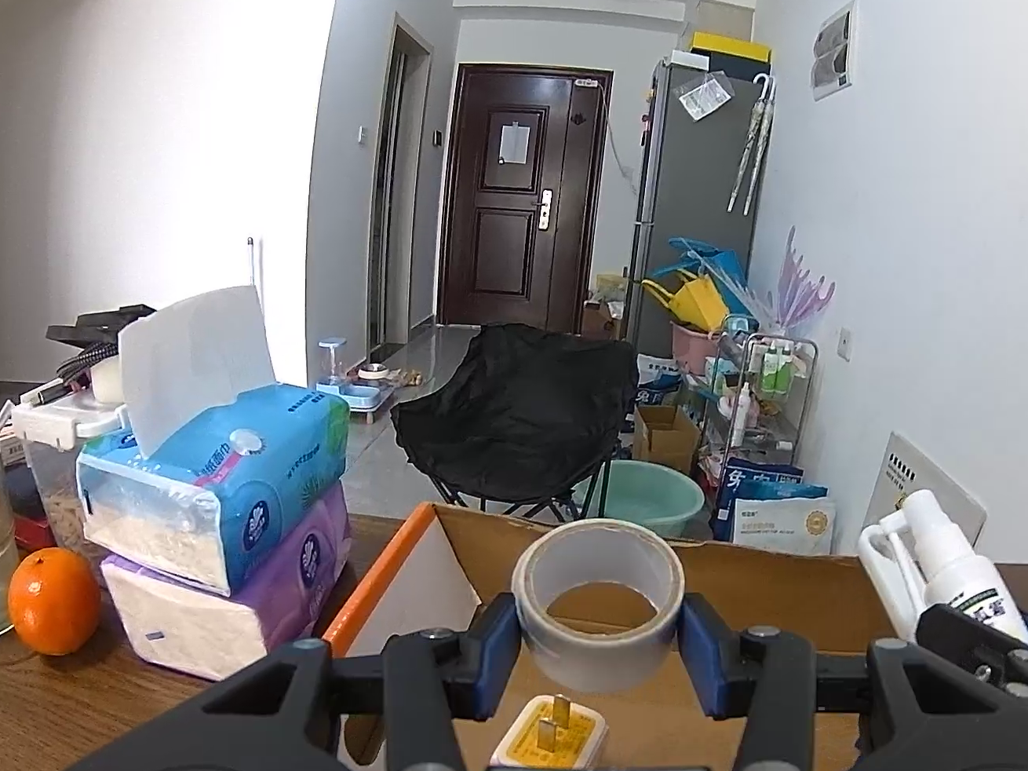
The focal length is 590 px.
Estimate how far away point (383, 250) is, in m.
3.21
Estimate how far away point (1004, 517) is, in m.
0.87
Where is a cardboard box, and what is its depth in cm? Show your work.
Position in the image: (668, 437)
Endpoints: (635, 427), (696, 444)
Apparent span = √((696 - 635)² + (444 - 427)²) = 63 px
True span ≈ 23.2 cm
Depth = focal length · true span / apparent span = 590 · 23.2 / 63 = 217.3 cm
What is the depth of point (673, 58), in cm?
224.0
